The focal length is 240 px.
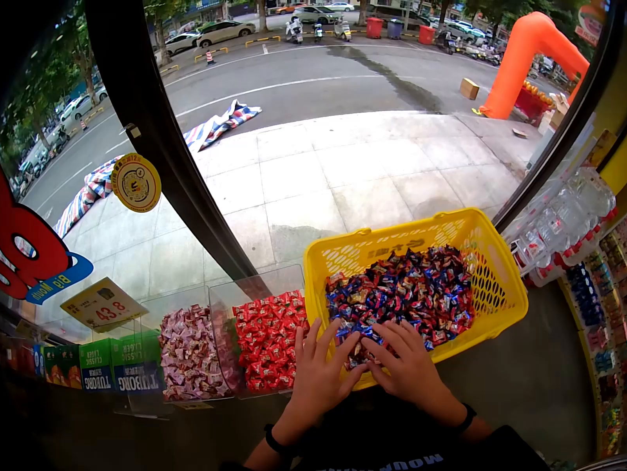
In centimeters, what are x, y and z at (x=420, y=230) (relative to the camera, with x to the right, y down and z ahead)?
(25.5, -1.3, 53.4)

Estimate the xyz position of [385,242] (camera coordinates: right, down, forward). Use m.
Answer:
(0.166, 0.015, 0.537)

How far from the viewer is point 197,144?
11.247 feet

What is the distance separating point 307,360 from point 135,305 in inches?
23.33

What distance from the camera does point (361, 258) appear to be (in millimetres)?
579

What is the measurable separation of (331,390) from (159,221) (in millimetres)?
2524

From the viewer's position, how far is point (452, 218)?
0.522 metres

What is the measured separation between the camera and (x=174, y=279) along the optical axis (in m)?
1.756

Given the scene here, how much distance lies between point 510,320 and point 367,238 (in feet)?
1.268

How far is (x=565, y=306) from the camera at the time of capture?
1.467 metres

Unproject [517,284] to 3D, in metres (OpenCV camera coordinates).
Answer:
(0.470, 0.112, 0.399)

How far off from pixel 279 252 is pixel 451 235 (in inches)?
57.29

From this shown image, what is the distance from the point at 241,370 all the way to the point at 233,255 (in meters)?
0.317

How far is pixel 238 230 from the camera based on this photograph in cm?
205.4

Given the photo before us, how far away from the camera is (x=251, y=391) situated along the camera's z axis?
0.530 meters

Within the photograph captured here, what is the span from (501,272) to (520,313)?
0.121m

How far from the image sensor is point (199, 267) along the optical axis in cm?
187.8

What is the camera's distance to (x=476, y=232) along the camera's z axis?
0.528 meters
